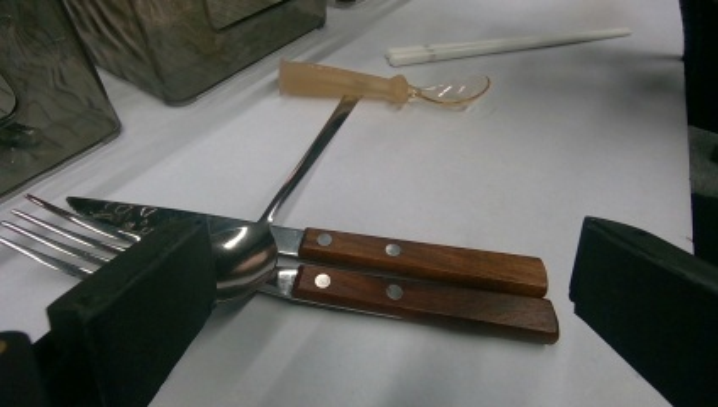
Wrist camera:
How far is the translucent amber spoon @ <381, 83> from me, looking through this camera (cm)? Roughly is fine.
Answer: 23 cm
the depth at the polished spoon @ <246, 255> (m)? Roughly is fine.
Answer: 0.13 m
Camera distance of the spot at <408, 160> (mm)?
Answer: 199 mm
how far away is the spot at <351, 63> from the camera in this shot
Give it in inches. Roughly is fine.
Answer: 10 in
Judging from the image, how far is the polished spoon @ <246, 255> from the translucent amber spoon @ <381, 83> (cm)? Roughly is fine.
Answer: 15 cm
